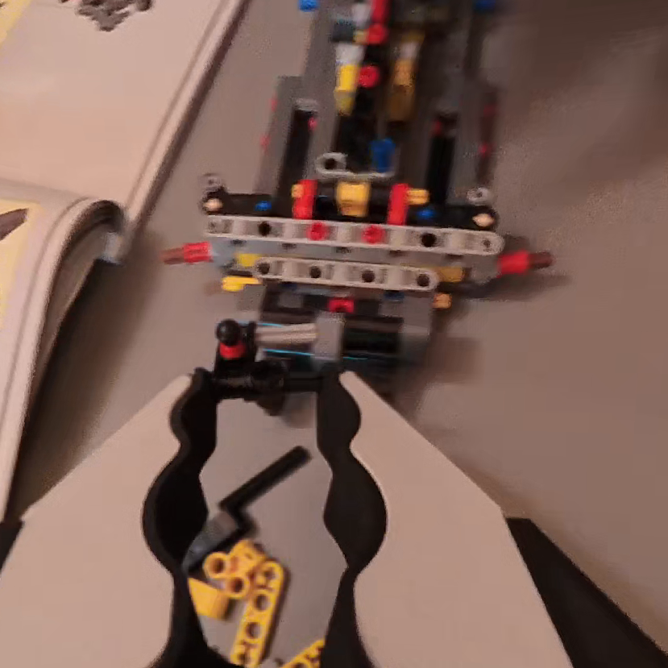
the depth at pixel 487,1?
10.3 inches
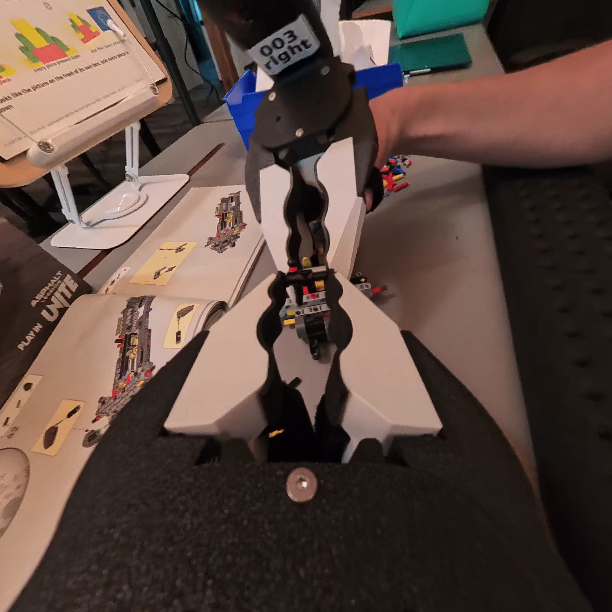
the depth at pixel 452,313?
8.8 inches
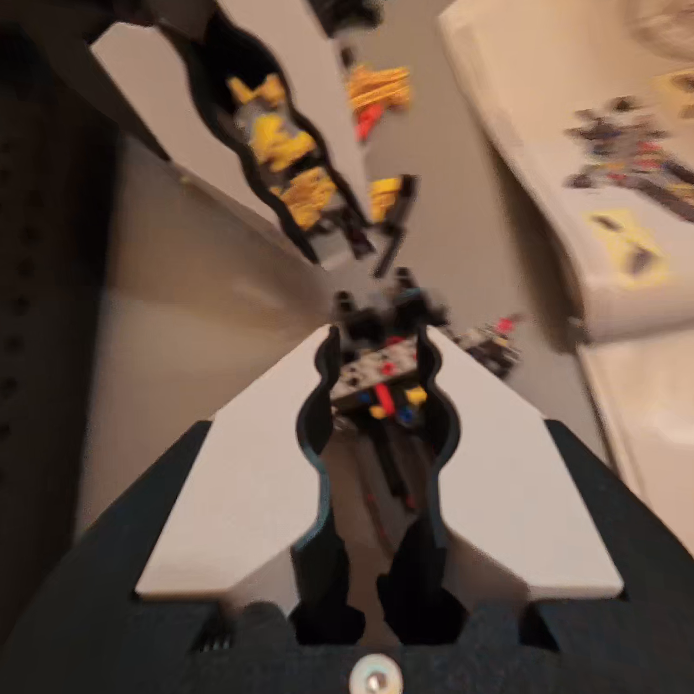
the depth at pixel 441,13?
11.9 inches
